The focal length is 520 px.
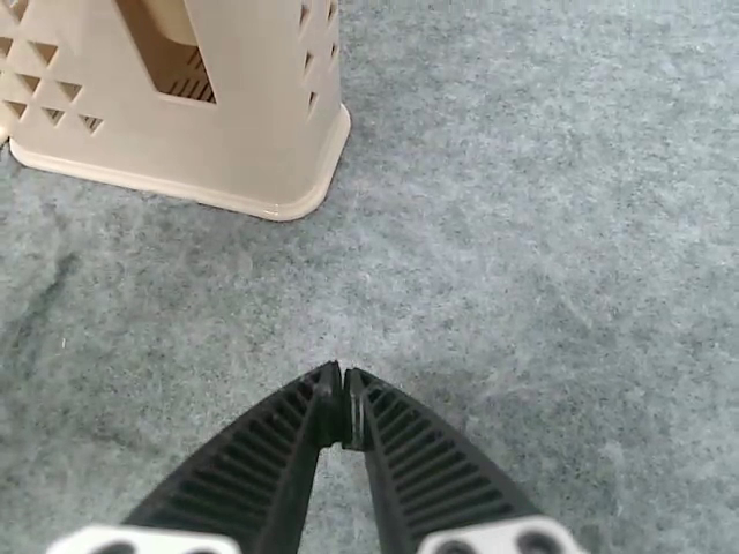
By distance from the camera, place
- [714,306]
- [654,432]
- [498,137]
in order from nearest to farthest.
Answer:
[654,432] < [714,306] < [498,137]

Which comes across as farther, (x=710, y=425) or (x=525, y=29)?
(x=525, y=29)

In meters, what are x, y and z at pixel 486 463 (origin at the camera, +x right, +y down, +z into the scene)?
(0.018, 0.032, 0.090)

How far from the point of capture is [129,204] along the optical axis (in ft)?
0.688

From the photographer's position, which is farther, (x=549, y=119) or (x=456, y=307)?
(x=549, y=119)

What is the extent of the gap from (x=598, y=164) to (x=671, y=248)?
0.047m

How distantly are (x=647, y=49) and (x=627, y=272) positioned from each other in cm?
13.6

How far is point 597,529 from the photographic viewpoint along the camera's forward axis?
158 mm

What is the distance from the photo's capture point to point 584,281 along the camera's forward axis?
19.7cm

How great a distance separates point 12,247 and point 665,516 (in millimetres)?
247

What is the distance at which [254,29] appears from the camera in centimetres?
14.2

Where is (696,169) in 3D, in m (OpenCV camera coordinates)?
(0.135, -0.047, 0.224)

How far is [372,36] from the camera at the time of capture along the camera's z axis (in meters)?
0.263

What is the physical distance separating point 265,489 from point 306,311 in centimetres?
10.7

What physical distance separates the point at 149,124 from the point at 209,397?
0.316 ft

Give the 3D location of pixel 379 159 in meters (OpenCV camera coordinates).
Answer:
(-0.001, -0.051, 0.224)

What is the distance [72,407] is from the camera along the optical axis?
0.172 metres

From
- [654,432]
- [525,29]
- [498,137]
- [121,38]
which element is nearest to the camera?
[121,38]

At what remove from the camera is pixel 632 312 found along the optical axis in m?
0.191

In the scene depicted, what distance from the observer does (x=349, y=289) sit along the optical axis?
0.637 feet

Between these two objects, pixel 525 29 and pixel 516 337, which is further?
pixel 525 29

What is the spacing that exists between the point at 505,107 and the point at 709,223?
0.099 meters

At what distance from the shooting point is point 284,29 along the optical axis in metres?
0.148
